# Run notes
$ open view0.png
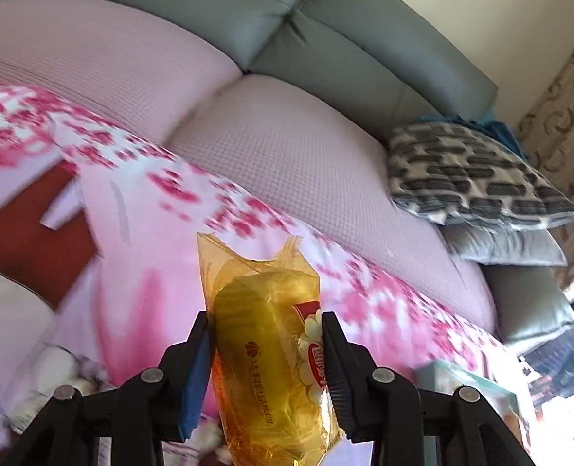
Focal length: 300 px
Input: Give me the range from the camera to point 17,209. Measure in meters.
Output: 0.133 metres.
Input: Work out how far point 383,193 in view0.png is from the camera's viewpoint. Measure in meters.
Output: 0.490 metres.
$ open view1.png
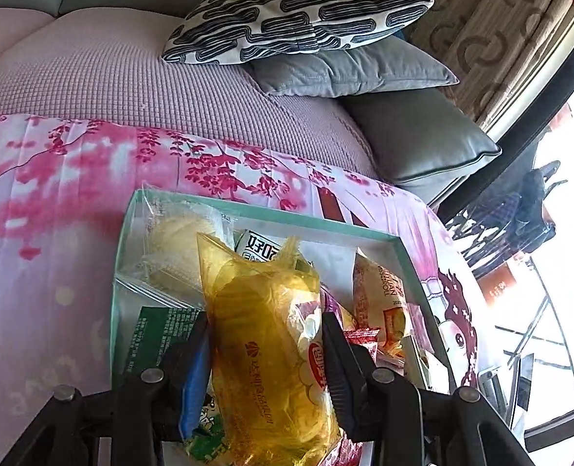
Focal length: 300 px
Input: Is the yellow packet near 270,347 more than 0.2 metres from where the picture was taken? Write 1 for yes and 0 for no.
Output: 0
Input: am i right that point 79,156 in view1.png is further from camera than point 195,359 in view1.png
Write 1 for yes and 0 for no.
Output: 1
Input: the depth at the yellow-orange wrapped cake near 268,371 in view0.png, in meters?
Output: 0.092 metres.
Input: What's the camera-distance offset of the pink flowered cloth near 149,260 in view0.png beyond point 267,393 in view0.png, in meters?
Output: 0.092 metres.
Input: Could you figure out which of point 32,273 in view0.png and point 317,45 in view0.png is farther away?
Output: Point 317,45 in view0.png.
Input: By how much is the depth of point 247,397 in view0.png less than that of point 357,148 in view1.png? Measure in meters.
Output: 0.422 metres.
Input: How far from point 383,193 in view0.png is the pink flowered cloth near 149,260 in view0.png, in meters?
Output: 0.409 metres.
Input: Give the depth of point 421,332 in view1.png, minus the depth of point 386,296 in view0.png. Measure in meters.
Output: -0.063 metres.
